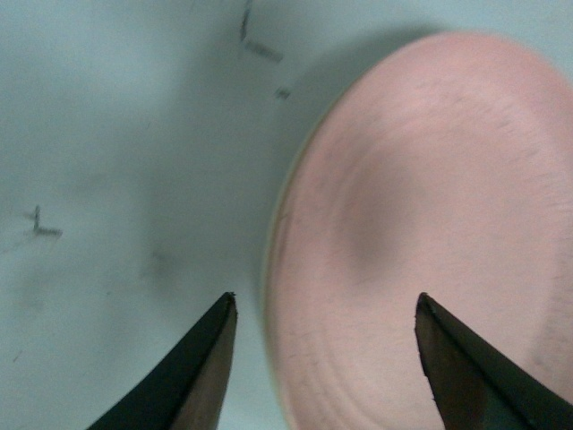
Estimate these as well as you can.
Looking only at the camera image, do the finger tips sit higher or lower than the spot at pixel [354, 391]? higher
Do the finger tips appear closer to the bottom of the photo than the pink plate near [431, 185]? yes
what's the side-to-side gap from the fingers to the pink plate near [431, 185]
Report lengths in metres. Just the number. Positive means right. 0.065
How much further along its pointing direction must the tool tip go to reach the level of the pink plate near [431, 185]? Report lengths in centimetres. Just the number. 8.7
